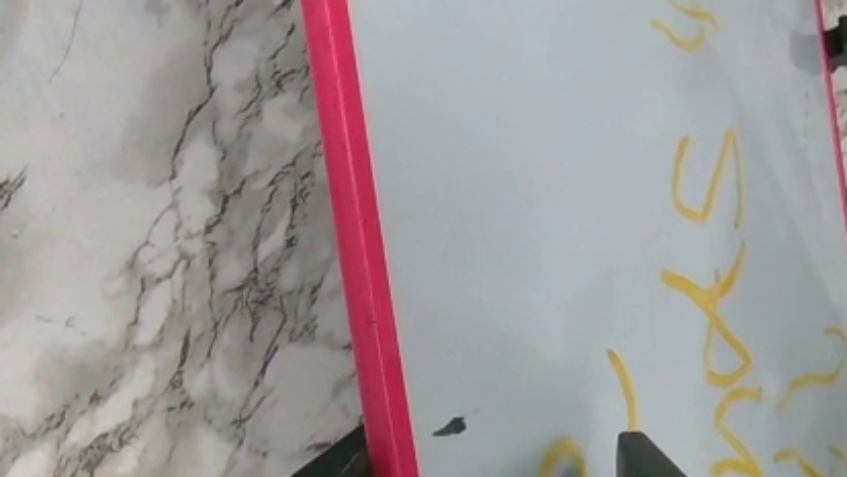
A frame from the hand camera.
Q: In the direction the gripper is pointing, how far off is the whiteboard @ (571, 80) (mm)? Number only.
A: 73
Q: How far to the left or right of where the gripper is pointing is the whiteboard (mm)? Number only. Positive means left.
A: -15
